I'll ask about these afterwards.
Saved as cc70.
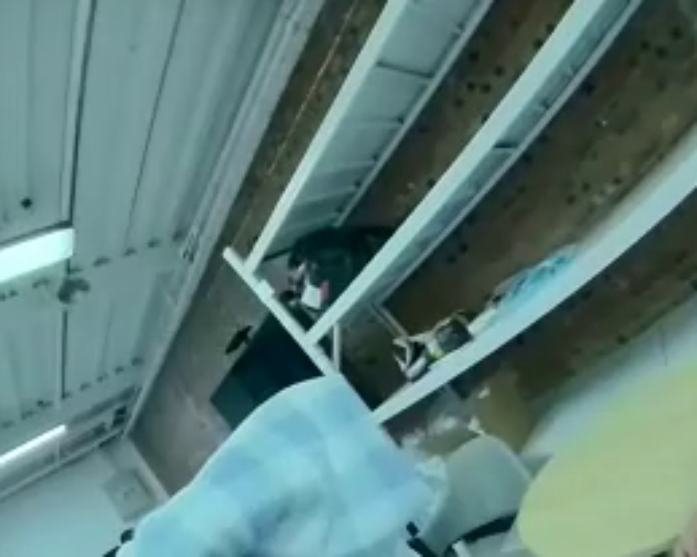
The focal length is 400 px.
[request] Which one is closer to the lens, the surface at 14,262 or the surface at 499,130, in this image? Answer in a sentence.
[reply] Of the surface at 14,262 and the surface at 499,130, the camera is closer to the surface at 499,130.
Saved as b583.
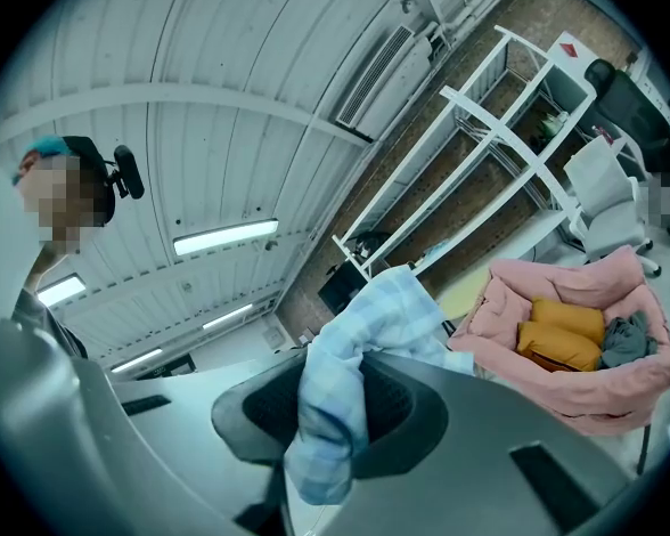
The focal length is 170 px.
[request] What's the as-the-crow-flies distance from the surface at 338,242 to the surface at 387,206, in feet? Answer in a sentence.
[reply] The distance of the surface at 338,242 from the surface at 387,206 is about 2.8ft.
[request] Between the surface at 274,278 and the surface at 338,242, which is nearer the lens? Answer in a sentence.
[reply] Checking the surface at 338,242 against the surface at 274,278, the one with less depth is the surface at 338,242.
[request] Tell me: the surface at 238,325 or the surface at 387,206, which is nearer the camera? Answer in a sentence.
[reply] Of the two, the surface at 238,325 and the surface at 387,206, the one nearest the camera is the surface at 387,206.
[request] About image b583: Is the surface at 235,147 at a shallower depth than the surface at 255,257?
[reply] Yes
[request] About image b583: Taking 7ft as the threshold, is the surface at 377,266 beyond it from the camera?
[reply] Yes
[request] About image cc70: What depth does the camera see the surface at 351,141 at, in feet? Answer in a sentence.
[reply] The camera sees the surface at 351,141 at a depth of 5.6ft.
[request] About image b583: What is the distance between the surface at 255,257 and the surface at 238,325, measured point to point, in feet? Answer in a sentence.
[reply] The estimated distance from the surface at 238,325 to the surface at 255,257 is 10.2ft.
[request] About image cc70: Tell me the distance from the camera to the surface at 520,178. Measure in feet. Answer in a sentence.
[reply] The depth of the surface at 520,178 is 6.1ft.
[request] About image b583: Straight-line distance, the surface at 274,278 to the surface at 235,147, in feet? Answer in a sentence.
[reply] From the surface at 274,278 to the surface at 235,147 it is 11.8ft.
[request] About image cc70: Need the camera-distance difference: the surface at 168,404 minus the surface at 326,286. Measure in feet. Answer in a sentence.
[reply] The extra depth of the surface at 168,404 over the surface at 326,286 is 8.1ft.
